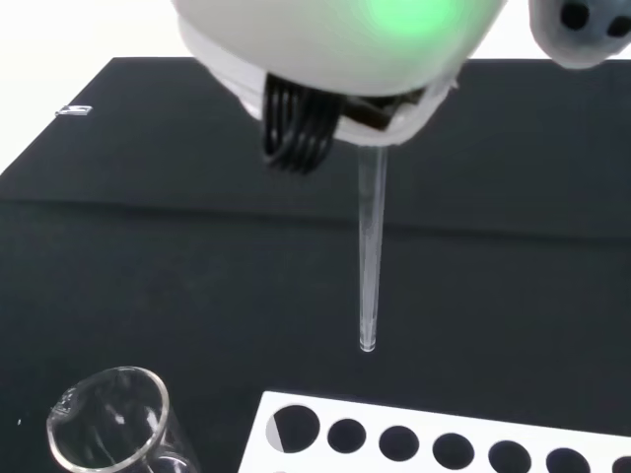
Can you tell how far the white test tube rack at 425,435 is from the camera?
33.3 cm.
depth from camera for pixel 407,222
59.0 cm.
Tell me if pixel 259,257 is beyond 110 cm from the camera. Answer yes or no.
No.
How far off is pixel 200,248 from whoever took this picture?
Close to 58.8 cm.
Estimate the extra distance from the camera to pixel 57,107 compared with pixel 593,353.
It's 36.5 cm farther away.
Based on this photo, what's the distance between pixel 200,248 and the white test tube rack at 425,435?
Straight line: 32.4 cm.
